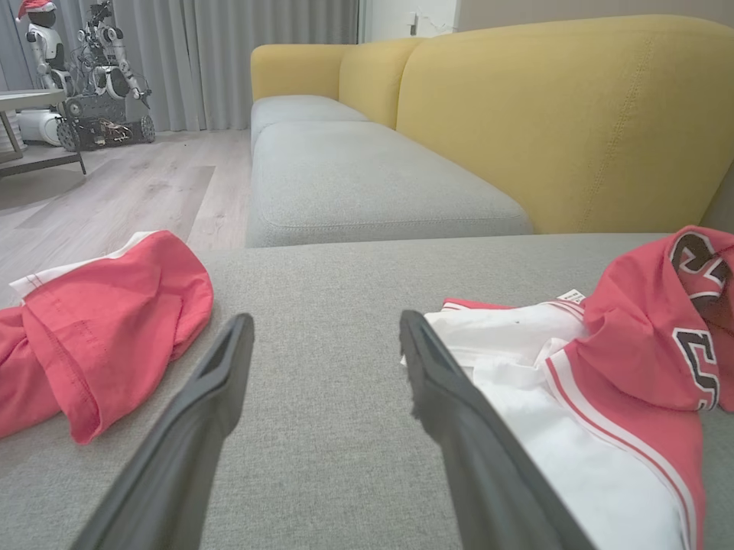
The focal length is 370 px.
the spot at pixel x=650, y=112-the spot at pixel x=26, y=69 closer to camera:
The spot at pixel x=650, y=112.
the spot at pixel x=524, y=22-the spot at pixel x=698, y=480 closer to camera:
The spot at pixel x=698, y=480.
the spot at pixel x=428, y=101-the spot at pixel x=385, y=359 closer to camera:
The spot at pixel x=385, y=359.
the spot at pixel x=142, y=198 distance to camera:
1.73 m.
